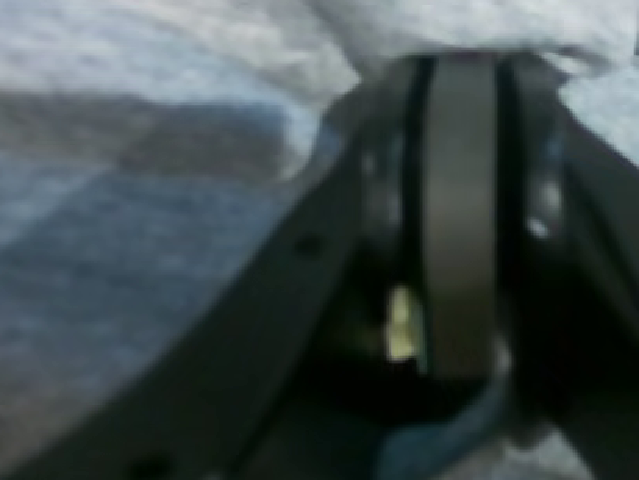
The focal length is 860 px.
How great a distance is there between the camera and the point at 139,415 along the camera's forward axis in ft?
0.230

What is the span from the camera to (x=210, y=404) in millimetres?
70

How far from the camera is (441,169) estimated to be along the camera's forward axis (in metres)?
0.093

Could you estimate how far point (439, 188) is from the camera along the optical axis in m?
0.093

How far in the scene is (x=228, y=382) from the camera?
0.072 m
